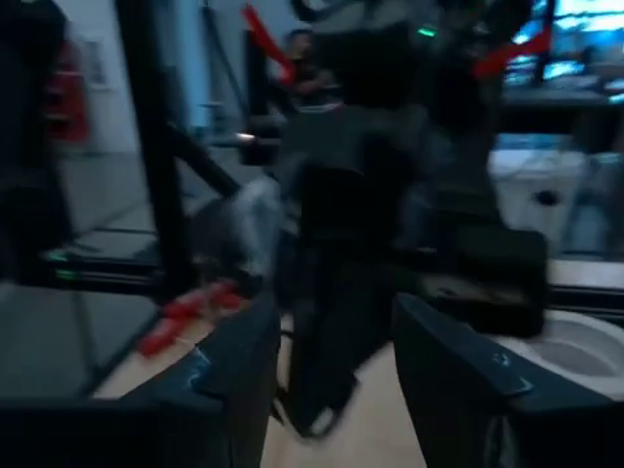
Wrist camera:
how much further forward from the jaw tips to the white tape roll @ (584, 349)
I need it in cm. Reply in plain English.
For the fingertips to be even with the white tape roll @ (584, 349), the arm must advance 22.2 centimetres.
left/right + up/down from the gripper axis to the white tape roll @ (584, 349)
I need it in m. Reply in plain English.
The in-plane displacement from the gripper axis to the white tape roll @ (584, 349) amounts to 0.250 metres right and 0.173 metres down.
